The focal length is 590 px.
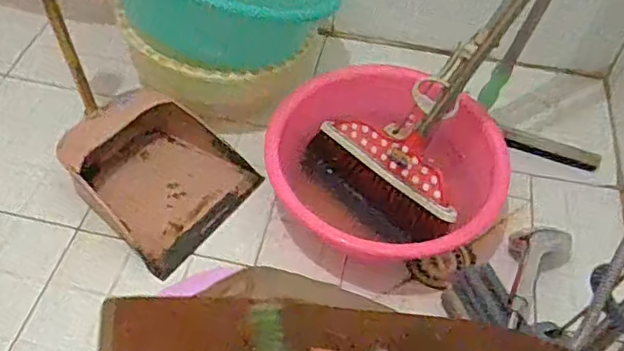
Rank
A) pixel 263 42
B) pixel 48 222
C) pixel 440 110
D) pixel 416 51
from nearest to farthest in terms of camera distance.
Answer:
pixel 440 110 → pixel 48 222 → pixel 263 42 → pixel 416 51

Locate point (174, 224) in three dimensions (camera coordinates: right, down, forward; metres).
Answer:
(-0.242, 0.086, 1.038)

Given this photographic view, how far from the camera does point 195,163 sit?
3.684ft

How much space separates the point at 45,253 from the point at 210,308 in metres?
0.555

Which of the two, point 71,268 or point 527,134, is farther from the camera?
point 527,134

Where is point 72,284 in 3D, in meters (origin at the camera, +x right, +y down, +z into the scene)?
(-0.391, 0.178, 0.962)

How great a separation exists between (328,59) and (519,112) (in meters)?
0.456

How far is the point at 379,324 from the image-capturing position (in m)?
0.590

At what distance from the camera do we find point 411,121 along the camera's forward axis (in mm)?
1021

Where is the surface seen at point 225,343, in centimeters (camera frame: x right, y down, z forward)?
(-8.2, 15.9, 56.1)

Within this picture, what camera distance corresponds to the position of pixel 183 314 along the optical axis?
551mm

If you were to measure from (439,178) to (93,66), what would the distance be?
2.395ft

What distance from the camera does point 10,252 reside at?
1001mm

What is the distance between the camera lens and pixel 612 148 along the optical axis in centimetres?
120.2

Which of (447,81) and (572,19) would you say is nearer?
(447,81)

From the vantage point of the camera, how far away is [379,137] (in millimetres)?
999

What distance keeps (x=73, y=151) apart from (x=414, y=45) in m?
0.778

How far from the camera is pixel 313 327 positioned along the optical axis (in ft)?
1.848

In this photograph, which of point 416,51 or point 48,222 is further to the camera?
point 416,51

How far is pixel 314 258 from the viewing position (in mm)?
1026

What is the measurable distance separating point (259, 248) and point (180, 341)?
489 millimetres

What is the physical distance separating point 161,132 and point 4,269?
0.370m

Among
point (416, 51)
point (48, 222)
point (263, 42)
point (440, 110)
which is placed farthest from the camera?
point (416, 51)
